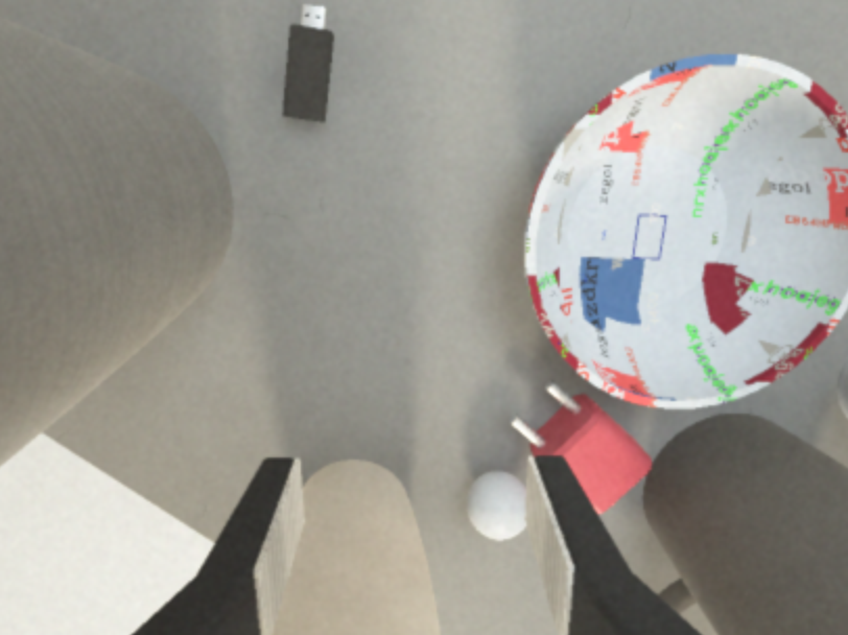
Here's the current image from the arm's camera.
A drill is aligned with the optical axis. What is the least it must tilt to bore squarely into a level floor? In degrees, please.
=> 17
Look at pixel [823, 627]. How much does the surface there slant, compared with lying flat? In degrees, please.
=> 90
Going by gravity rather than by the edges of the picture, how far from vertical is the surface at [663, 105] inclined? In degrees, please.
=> 36
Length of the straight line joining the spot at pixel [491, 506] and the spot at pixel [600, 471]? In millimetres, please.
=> 43
